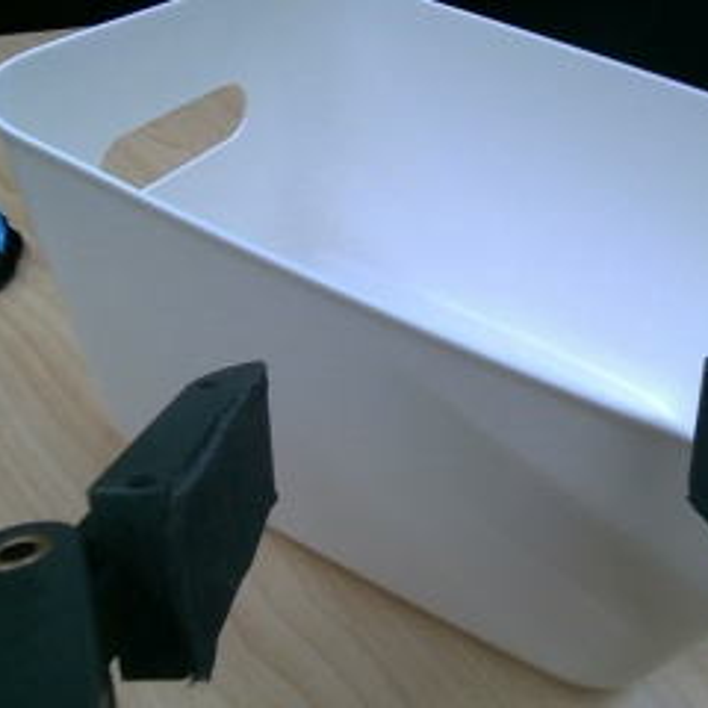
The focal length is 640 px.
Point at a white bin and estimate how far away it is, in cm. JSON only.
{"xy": [511, 266], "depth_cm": 33.9}
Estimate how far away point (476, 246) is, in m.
0.342
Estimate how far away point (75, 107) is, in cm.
21.1
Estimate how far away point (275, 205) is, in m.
0.338
